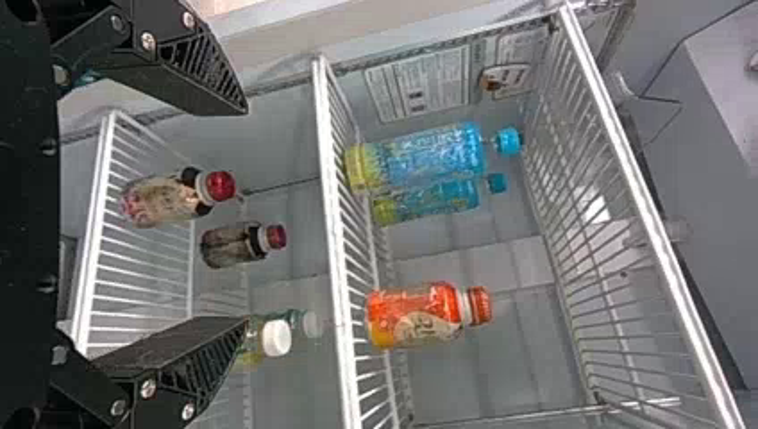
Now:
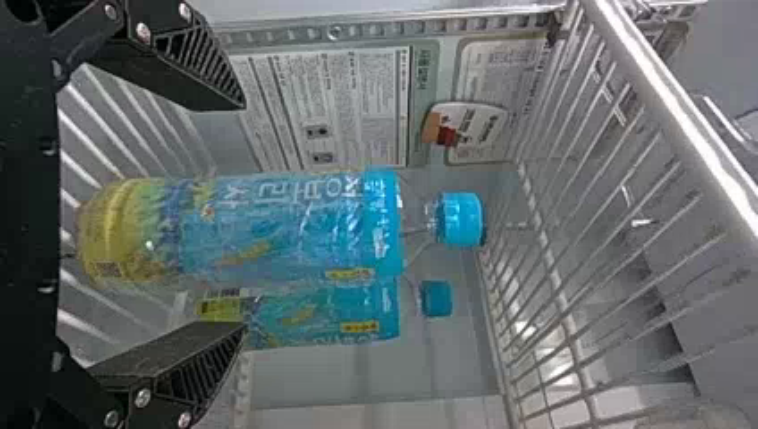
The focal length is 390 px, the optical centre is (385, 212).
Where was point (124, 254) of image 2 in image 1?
[367, 179]
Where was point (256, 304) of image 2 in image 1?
[402, 198]
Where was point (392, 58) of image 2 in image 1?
[459, 52]
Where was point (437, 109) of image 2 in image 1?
[486, 73]
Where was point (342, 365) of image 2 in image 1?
[440, 231]
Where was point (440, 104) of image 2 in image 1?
[488, 69]
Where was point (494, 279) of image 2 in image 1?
[531, 166]
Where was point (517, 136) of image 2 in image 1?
[537, 77]
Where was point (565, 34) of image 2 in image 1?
[556, 28]
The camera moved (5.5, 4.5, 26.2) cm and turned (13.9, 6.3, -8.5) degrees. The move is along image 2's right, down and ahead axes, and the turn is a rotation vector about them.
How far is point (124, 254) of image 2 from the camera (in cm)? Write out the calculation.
Same point in image 1: (367, 179)
Lens distortion: small
With the camera's turn undone = (367, 179) rotated by (-13.9, -6.3, 8.5) degrees = (321, 268)
Disparity in x = 321 - 124 = 197 px
Pixels from centre = 321 - 385 = -64 px
Depth = (focal length * move right - pixels from centre * move ahead) / disparity = (390 * 5.5 - (-64) * 26.2) / 197 = (2145 - (-1676.8)) / 197 = 3821.8 / 197 = 19.4 cm
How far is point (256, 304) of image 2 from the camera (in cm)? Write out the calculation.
Same point in image 1: (402, 198)
Lens distortion: small
With the camera's turn undone = (402, 198) rotated by (-13.9, -6.3, 8.5) degrees = (354, 293)
Disparity in x = 354 - 256 = 98 px
Pixels from centre = 354 - 385 = -31 px
Depth = (focal length * move right - pixels from centre * move ahead) / disparity = (390 * 5.5 - (-31) * 26.2) / 98 = (2145 - (-812.2)) / 98 = 2957.2 / 98 = 30.2 cm
